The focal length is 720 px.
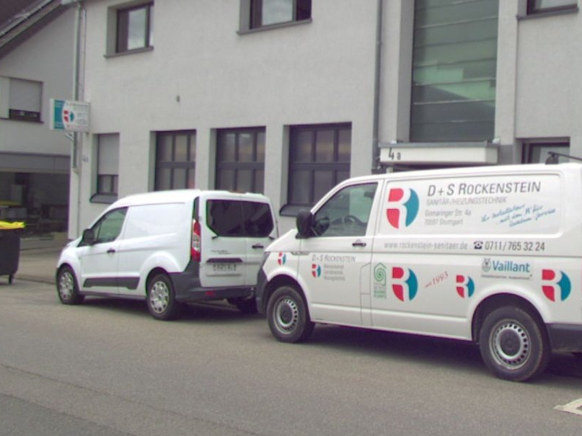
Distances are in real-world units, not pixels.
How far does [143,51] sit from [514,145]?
14.0m

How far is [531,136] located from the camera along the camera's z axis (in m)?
10.5

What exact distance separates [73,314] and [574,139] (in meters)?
7.94

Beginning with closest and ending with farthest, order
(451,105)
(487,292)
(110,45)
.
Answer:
(487,292)
(451,105)
(110,45)

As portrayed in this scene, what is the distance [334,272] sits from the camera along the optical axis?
782 cm

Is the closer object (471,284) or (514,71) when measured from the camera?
(471,284)

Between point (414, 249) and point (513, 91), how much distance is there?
4.79 metres

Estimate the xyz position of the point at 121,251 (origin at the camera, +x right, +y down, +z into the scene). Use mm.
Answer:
(-2479, 476, 11125)

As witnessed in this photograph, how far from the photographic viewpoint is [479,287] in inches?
255

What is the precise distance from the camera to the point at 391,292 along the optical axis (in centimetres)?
727

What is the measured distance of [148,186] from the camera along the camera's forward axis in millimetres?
18180

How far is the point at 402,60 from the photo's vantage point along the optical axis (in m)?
12.4

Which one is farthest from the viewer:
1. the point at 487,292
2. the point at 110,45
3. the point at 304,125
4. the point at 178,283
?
the point at 110,45

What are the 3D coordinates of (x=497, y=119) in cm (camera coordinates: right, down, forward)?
(324, -148, 1092)

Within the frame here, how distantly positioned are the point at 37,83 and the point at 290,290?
66.8 ft

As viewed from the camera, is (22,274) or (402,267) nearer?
(402,267)

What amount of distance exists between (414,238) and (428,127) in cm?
568

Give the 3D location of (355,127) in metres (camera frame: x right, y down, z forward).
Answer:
(1.20, -1.63, 13.13)

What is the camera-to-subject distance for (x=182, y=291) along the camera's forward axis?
398 inches

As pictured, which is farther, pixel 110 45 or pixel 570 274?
pixel 110 45

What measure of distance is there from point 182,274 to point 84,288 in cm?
243

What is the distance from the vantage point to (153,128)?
17.9 metres

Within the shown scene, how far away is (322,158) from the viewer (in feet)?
47.5
